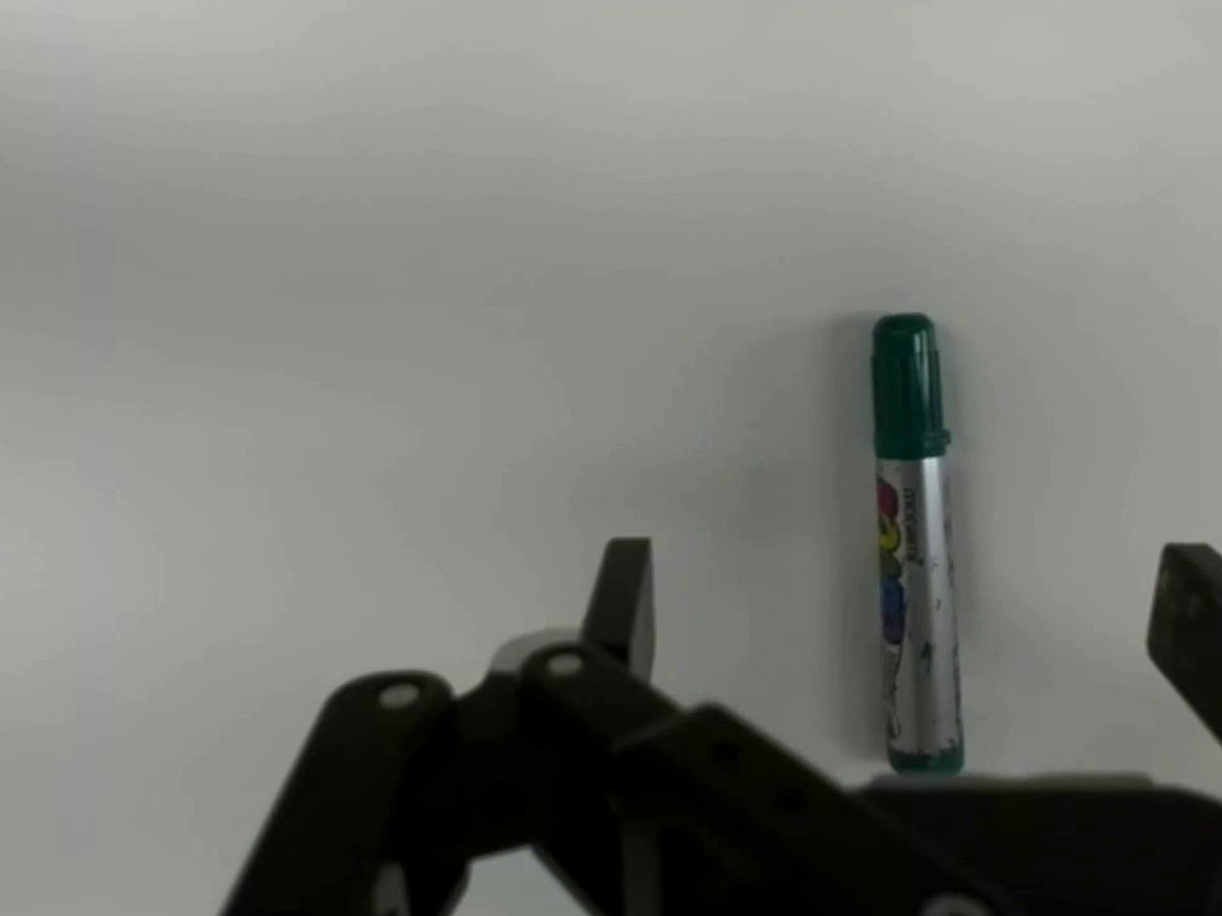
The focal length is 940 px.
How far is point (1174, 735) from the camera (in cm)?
25.0
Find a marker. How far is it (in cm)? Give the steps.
Position in the image: (912, 438)
Edges: (879, 545), (951, 542)
Size in the image = sqrt((951 - 879)**2 + (545 - 542)**2) = 72 px
Real size ~ 1.7 cm
Depth = focal length * real size / size in the image = 940 * 1.7 / 72 = 22.2 cm
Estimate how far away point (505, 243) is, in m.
0.230
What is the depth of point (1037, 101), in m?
0.219
